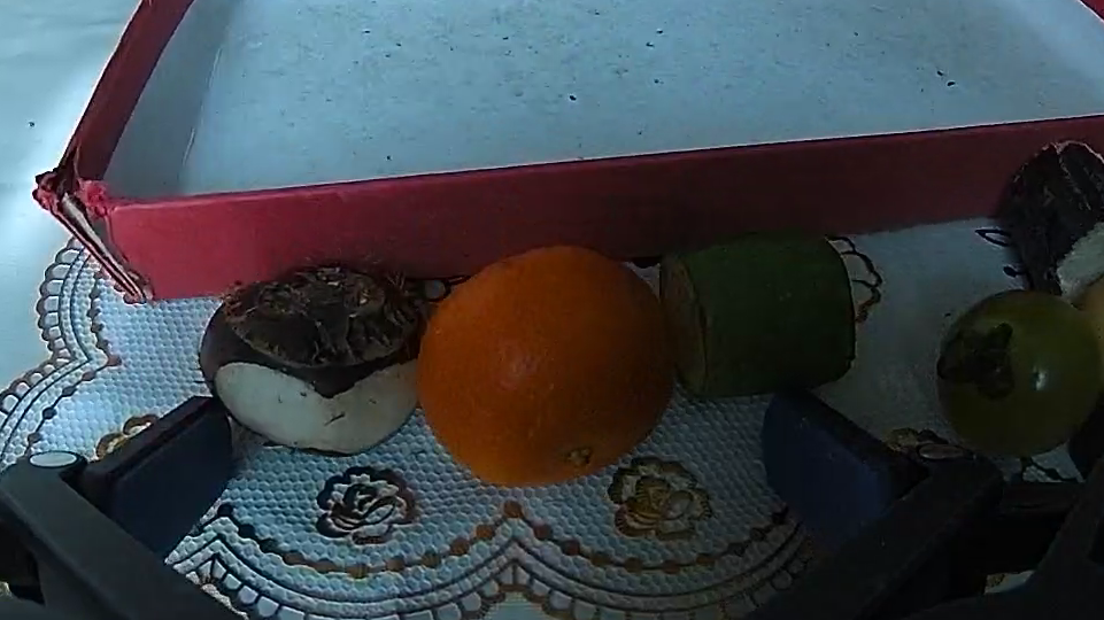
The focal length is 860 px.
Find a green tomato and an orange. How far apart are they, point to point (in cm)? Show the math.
Green tomato: pixel (1021, 365), depth ≈ 13.5 cm
Orange: pixel (542, 359), depth ≈ 12.5 cm
Offset in the image plane ≈ 9.0 cm
Depth offset = 13.5 - 12.5 = 1.0 cm
Total distance = √(offset in the image plane² + depth offset²) = √(9.0² + 1.0²) = 9.1 cm
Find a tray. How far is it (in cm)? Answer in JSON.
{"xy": [402, 69], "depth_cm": 26.2}
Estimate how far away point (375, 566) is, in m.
0.138
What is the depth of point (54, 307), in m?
0.185
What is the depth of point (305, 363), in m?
0.140
